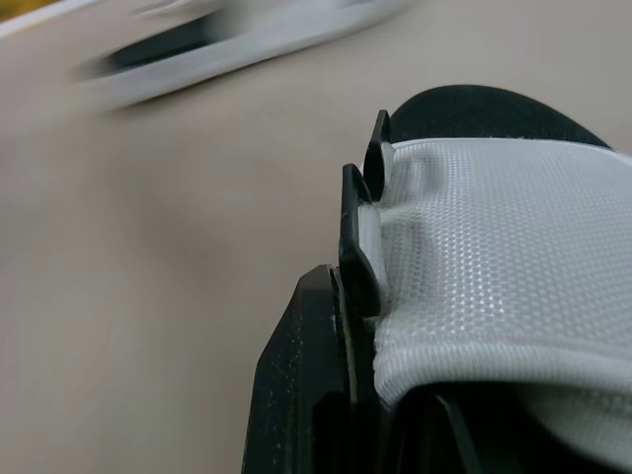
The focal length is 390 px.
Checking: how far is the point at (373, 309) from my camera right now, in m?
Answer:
About 0.063m from the camera.
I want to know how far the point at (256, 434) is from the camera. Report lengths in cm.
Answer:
5.4cm from the camera.
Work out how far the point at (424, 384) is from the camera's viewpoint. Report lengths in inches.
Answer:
It's 2.2in away.
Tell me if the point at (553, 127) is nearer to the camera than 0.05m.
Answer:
no
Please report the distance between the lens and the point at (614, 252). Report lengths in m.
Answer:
Its depth is about 0.065m.
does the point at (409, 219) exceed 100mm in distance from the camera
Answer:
no
